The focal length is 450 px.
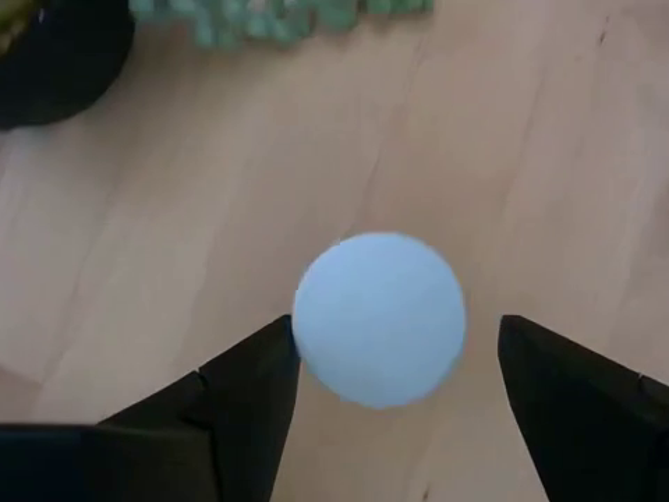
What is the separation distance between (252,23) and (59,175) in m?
0.091

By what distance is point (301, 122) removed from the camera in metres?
0.162

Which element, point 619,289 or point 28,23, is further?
point 619,289

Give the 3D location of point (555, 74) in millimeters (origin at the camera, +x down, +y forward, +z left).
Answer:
(-61, 155, -77)

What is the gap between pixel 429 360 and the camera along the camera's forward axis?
0.097 metres

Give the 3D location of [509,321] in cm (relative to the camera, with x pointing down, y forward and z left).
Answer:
(1.6, 9.9, -3.9)

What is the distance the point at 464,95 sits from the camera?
157mm

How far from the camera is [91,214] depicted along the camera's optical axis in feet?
0.550

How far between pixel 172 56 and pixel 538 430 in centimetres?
16.8

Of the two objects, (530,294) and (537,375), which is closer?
(537,375)

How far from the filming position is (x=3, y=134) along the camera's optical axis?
0.174m

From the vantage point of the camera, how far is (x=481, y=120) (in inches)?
6.15

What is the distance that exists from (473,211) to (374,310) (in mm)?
73

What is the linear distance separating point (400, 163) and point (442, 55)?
0.042 m

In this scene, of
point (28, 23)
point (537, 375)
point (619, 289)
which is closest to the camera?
point (537, 375)

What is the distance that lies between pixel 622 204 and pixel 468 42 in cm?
7.7

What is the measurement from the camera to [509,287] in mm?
151

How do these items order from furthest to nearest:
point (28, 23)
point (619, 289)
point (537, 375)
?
point (619, 289) > point (28, 23) > point (537, 375)

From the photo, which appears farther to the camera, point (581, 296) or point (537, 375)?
point (581, 296)

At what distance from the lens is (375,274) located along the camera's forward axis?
10.0 cm

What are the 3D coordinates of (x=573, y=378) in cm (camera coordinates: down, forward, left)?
(2.1, 7.2, -3.9)

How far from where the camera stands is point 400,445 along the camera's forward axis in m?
0.151

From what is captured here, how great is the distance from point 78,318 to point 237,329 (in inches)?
2.35
